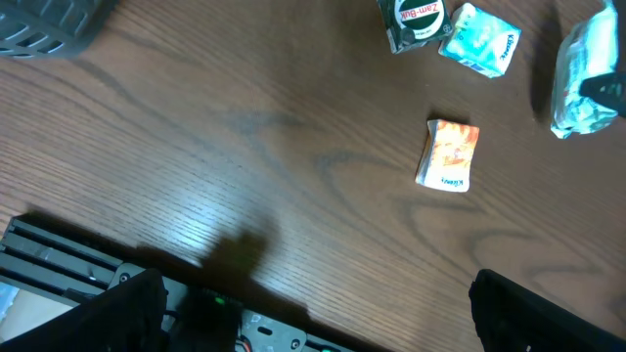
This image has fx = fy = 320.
Along the gripper's forward direction, how far do the fingertips have left to the crinkled packet seen at (453, 138)? Reply in plain English.
Roughly 0.250 m.
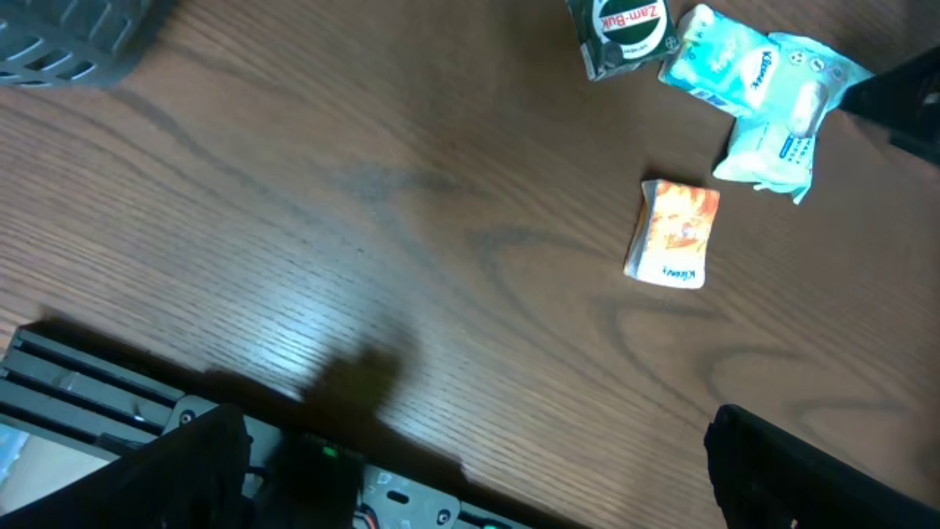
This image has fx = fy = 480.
Along the gripper's forward direction, how far do the fingertips have left to the crinkled packet seen at (680, 207)? Reply in plain English.
Roughly 0.250 m.
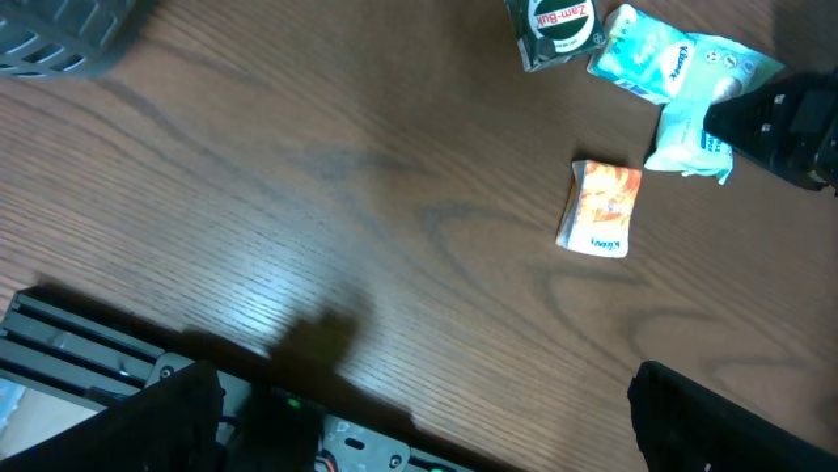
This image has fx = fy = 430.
Along the gripper's forward direction, how far do the fingertips have left to the crinkled packet seen at (606, 185)? Reply in plain English.
Roughly 0.250 m.
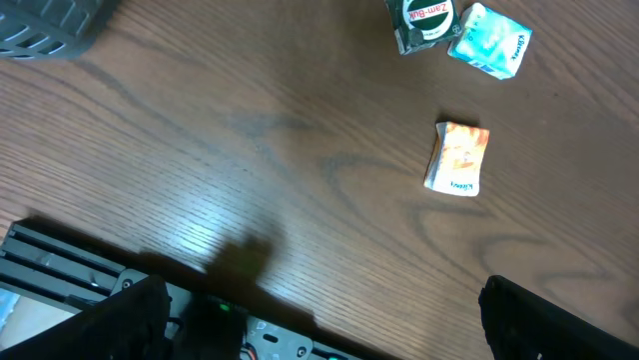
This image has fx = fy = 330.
Along the gripper's forward direction, how far do the fingertips have left to the teal packet seen at (491, 44)? Reply in plain English.
Roughly 0.295 m.
